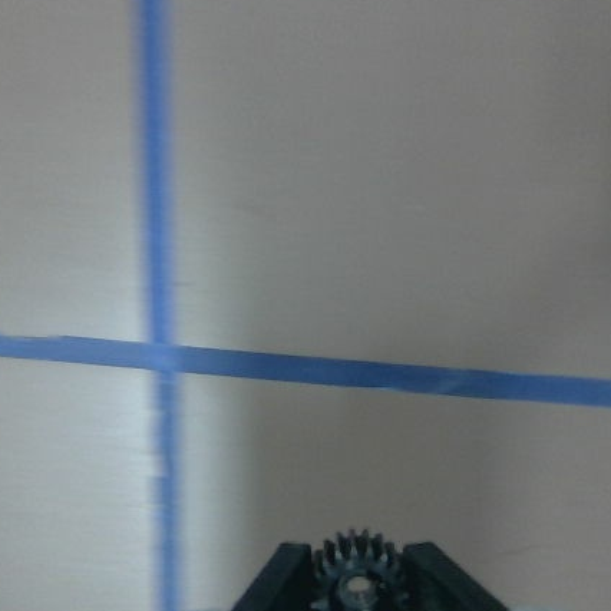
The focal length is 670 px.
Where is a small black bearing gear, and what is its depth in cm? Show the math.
Pixel: (362, 598)
Endpoints: (317, 584), (404, 589)
Span in pixels = sqrt((404 - 317)^2 + (589 - 584)^2) = 87 px
Physical span: about 1.8 cm
Depth = focal length * physical span / span in pixels = 670 * 1.8 / 87 = 13.9 cm
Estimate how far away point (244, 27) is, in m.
0.223
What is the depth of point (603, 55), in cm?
21.3
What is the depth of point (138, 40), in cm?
22.7
